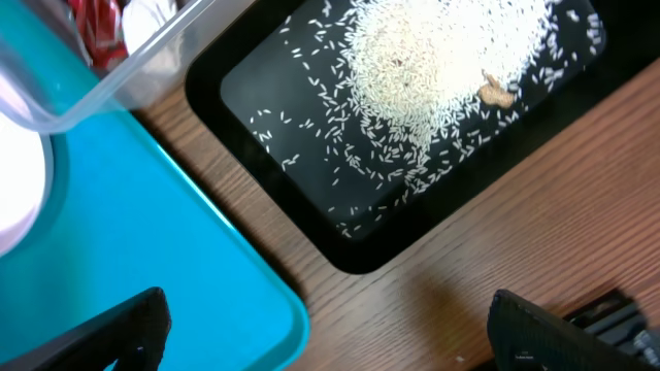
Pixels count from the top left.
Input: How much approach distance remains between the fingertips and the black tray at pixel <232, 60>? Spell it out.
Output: Eighteen centimetres.
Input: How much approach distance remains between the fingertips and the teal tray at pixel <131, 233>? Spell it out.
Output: Sixteen centimetres.
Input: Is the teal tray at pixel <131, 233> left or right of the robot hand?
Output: Left.
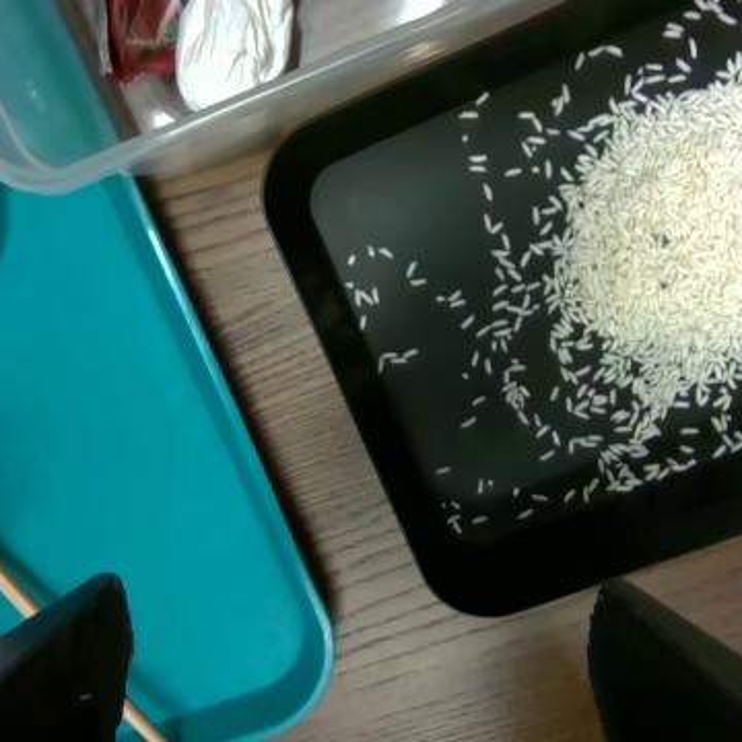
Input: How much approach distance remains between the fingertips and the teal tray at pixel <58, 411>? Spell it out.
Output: Seventeen centimetres.
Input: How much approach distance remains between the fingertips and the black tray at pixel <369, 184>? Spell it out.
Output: Nineteen centimetres.
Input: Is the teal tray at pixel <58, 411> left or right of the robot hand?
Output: Left.
